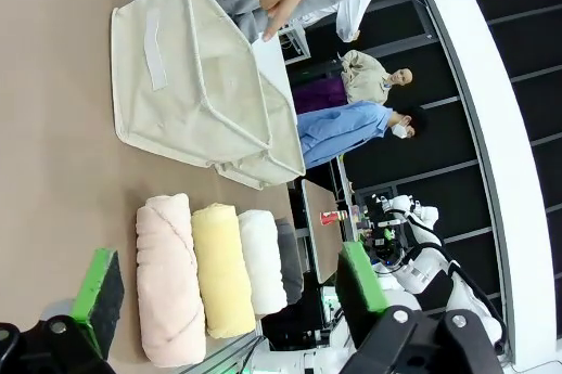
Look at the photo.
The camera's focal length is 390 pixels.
Operator: Jaw opening for the pale pink towel at [173, 318] (m)? Just the number.
Robot: 0.074
Operator: Compute the depth of the yellow towel at [222, 278] in camera coordinates. (Unit: m) Just the number.
Robot: 0.585
